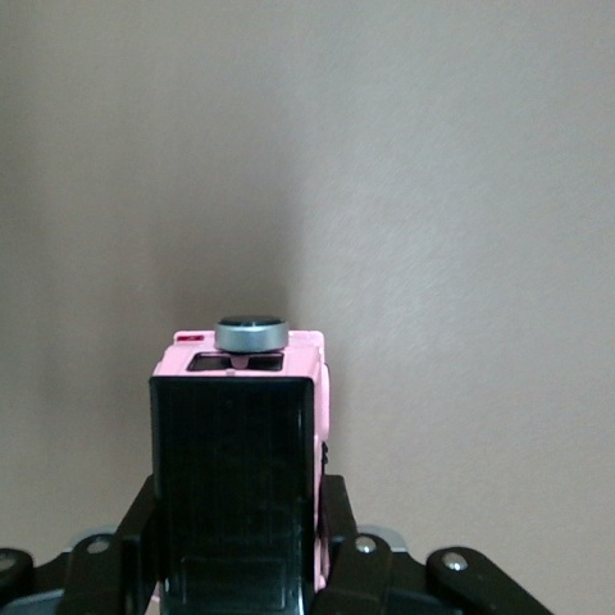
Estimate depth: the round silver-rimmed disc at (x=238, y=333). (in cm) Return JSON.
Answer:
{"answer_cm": 13.0}
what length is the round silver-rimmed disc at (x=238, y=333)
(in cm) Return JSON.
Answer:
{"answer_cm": 1.9}
